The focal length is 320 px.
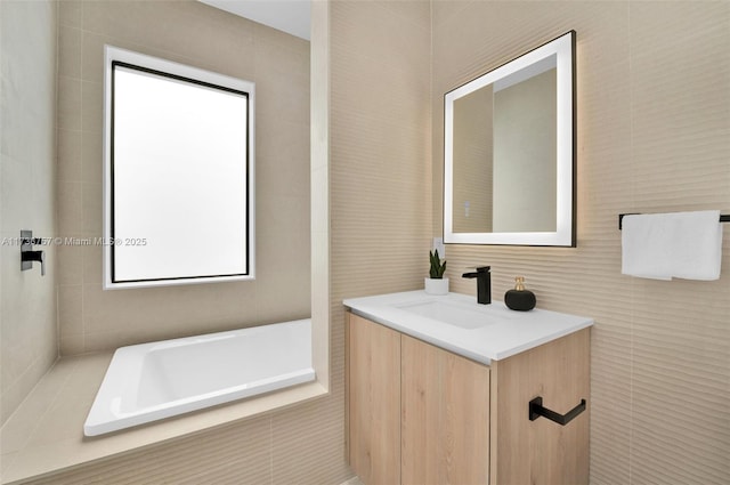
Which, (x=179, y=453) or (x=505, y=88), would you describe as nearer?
(x=179, y=453)

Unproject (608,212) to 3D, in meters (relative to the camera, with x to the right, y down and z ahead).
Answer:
(0.85, -0.10, 1.10)

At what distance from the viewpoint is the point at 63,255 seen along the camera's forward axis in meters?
1.75

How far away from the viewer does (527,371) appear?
0.91 m

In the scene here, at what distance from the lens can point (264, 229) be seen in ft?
7.76

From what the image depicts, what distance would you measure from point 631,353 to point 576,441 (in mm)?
349

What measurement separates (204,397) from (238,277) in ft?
3.74

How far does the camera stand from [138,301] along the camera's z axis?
1.95 metres

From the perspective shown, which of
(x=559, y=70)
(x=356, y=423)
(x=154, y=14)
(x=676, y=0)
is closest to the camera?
(x=676, y=0)

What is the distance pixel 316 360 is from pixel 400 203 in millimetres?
889

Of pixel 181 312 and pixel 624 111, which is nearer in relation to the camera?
pixel 624 111

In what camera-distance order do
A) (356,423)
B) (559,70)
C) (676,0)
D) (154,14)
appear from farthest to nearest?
(154,14) → (356,423) → (559,70) → (676,0)

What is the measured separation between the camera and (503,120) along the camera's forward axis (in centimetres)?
142

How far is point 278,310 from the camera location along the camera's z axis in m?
2.43

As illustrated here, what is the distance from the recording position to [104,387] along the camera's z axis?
1.34m

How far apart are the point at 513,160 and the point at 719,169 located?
2.05ft

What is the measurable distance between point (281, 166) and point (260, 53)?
82 centimetres

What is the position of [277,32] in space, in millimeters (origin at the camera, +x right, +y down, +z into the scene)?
(-654, -1573, 2381)

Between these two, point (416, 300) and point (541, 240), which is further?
point (416, 300)

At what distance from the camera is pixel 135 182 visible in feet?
6.57

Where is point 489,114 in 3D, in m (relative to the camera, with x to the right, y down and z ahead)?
(0.59, -0.60, 1.49)

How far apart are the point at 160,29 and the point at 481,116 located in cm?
205

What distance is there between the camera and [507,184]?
1417 millimetres
